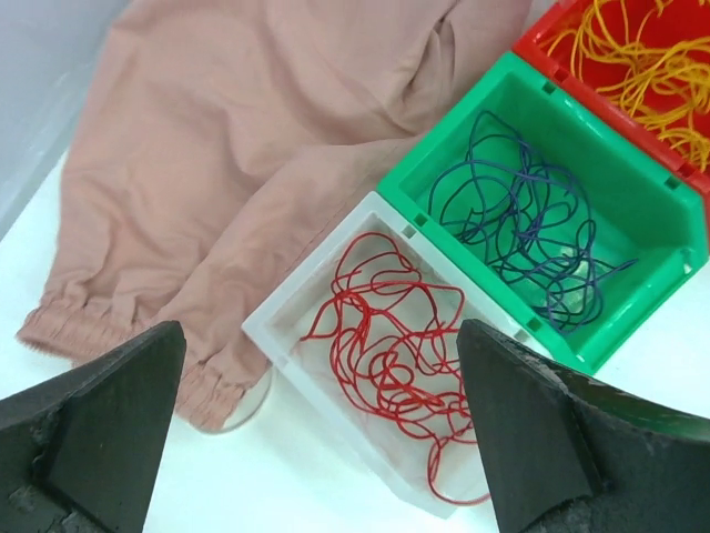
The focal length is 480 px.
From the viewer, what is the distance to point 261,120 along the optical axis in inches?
14.89

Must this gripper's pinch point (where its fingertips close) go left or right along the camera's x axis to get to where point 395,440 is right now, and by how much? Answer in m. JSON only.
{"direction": "right", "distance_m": 0.039}

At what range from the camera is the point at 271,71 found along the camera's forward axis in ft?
1.252

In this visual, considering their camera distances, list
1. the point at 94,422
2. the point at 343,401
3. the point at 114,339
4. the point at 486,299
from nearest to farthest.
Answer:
the point at 94,422 < the point at 486,299 < the point at 343,401 < the point at 114,339

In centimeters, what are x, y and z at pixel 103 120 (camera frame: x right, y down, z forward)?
(-21.1, -12.2, 38.8)

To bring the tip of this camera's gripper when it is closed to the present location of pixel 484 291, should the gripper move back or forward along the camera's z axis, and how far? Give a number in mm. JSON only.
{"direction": "forward", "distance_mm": 140}

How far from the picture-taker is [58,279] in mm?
357

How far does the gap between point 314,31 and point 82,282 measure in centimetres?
27.0

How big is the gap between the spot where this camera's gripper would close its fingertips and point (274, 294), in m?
0.161

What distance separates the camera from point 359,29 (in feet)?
1.248

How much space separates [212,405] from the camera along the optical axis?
32.4 centimetres

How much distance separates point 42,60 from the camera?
37.8cm

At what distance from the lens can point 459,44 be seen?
0.356 meters

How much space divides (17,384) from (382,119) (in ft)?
1.237

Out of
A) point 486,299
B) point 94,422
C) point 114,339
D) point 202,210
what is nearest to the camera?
point 94,422

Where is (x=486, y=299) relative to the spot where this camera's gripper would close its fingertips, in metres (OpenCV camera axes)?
(0.088, 0.000, 0.140)

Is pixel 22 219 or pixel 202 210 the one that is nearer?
pixel 202 210

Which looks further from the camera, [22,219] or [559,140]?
[22,219]

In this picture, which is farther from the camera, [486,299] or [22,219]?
[22,219]

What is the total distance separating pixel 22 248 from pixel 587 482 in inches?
18.65

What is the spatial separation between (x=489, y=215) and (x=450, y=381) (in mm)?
126

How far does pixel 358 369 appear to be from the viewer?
1.165 ft

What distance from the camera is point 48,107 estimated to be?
15.95 inches

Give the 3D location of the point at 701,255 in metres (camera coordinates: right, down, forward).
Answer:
(0.215, -0.007, 0.309)

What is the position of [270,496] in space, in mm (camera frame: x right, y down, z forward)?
(-65, 175, 359)

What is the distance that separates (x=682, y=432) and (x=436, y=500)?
0.261 meters

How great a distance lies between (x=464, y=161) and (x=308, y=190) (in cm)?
12.1
